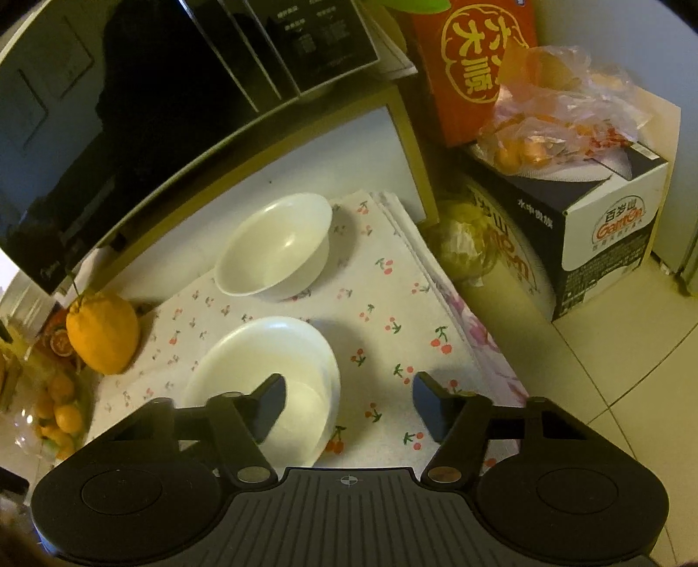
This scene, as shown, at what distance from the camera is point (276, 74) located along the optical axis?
0.693ft

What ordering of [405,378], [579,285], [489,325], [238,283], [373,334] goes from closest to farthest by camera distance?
[405,378] → [373,334] → [238,283] → [579,285] → [489,325]

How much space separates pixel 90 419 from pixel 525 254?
653mm

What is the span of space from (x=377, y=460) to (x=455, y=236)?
1.441ft

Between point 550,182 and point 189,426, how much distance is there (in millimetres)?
435

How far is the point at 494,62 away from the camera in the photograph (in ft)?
1.16

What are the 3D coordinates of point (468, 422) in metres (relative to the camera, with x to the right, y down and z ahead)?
(0.031, 0.031, 0.076)

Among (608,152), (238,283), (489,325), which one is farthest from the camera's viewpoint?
(489,325)

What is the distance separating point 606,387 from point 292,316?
0.47 metres

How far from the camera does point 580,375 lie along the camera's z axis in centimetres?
40.4

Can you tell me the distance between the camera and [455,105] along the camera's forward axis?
0.40 m

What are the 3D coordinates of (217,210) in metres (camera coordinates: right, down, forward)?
(-0.145, -0.100, 0.330)

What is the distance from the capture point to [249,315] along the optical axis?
0.931 ft

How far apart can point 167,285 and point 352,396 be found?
11.83 inches

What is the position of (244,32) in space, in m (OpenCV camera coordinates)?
(-0.081, -0.207, 0.177)

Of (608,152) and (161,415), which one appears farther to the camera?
(608,152)

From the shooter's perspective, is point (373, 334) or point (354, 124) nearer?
point (373, 334)

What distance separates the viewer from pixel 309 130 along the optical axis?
0.30 meters

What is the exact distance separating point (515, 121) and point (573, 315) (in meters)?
0.33

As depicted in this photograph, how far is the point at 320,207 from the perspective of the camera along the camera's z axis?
0.864 feet

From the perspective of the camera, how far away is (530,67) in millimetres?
293

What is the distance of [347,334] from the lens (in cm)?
22.7

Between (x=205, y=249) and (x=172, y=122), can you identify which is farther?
(x=205, y=249)
